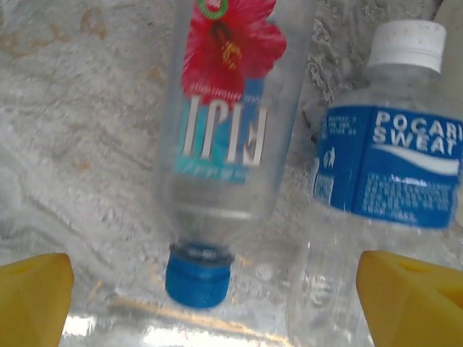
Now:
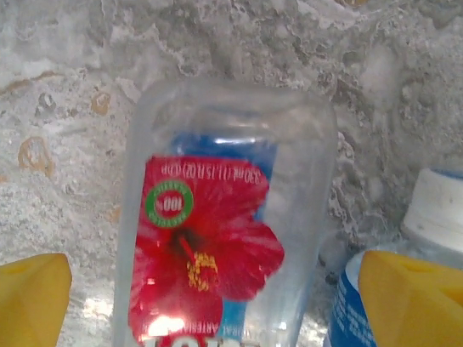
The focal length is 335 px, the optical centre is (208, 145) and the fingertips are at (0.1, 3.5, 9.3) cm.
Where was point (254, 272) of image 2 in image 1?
[266, 58]
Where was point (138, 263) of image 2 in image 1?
[191, 38]
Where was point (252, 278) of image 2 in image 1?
[265, 62]
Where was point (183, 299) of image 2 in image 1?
[218, 72]
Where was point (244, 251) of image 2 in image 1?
[259, 44]
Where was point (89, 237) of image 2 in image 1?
[129, 91]
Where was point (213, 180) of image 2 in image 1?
out of view
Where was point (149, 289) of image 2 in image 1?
[196, 60]
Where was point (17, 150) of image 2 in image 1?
[80, 17]
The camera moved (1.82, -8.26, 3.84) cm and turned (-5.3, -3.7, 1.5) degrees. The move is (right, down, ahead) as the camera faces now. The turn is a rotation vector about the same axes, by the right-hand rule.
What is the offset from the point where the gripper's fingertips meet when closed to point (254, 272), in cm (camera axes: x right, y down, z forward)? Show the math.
Match in image 1: (266, 58)
Lens distortion: small
Corrected for the turn = (266, 58) rotated by (5.3, 3.7, -1.5) degrees = (288, 21)
Parallax in y = 21 - 272 = -251 px
Pixels from centre = 21 - 145 = -124 px
Depth = (focal length * move down - pixels from centre * move ahead) / parallax = (335 * (-8.26) - (-124) * 3.84) / (-251) = (-2767.1 - (-476.16)) / (-251) = -2290.94 / (-251) = 9.1 cm
Right of the camera = (x - centre x) * depth / focal length = (254 - 208) * 9.1 / 335 = 1.2 cm
Down from the camera = (y - centre y) * depth / focal length = (272 - 145) * 9.1 / 335 = 3.4 cm
Offset = (right, down, depth) - fingertips = (1.2, 3.4, 9.1) - (0.1, 3.5, 9.3) = (1.1, -0.1, -0.2) cm
Between the fingers? yes
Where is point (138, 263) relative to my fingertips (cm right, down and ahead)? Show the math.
Match in image 1: (191, 38)
Lens distortion: small
Corrected for the turn = (191, 38) rotated by (5.3, 3.7, -1.5) degrees = (209, 3)
Parallax in y = 3 - 263 = -260 px
Pixels from centre = 3 - 145 = -142 px
Depth = (focal length * move down - pixels from centre * move ahead) / parallax = (335 * (-8.26) - (-142) * 3.84) / (-260) = (-2767.1 - (-545.28)) / (-260) = -2221.82 / (-260) = 8.5 cm
Right of the camera = (x - centre x) * depth / focal length = (138 - 208) * 8.5 / 335 = -1.8 cm
Down from the camera = (y - centre y) * depth / focal length = (263 - 145) * 8.5 / 335 = 3.0 cm
Offset = (right, down, depth) - fingertips = (-1.8, 3.0, 8.5) - (0.1, 3.5, 9.3) = (-1.9, -0.5, -0.8) cm
Between the fingers? yes
